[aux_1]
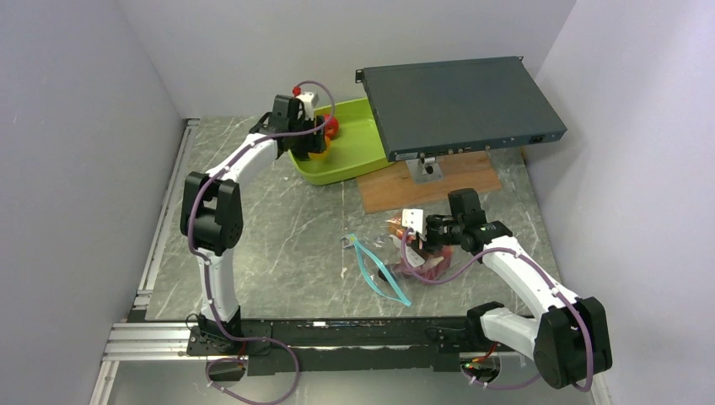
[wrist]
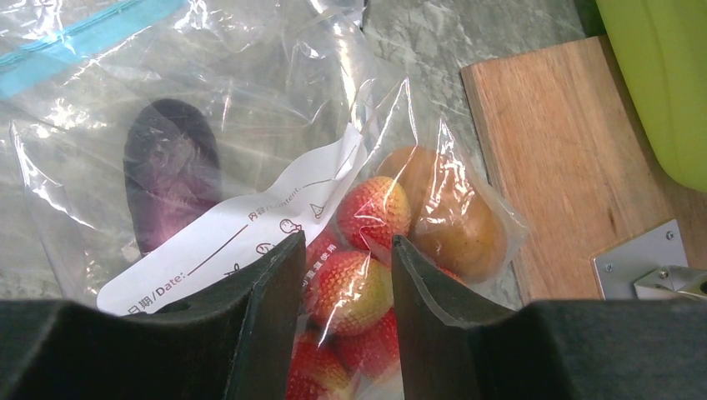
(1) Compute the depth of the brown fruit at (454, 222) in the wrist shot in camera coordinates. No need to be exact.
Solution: 18 centimetres or so.
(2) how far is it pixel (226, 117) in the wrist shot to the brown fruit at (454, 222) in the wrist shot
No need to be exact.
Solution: Best guess: 15 centimetres.
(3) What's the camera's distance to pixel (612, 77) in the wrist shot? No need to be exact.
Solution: Maybe 30 centimetres.
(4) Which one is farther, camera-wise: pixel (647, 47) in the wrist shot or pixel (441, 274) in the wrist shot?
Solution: My answer is pixel (647, 47) in the wrist shot.
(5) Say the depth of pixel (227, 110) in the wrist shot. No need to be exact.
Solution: The camera is 22 centimetres from pixel (227, 110) in the wrist shot.
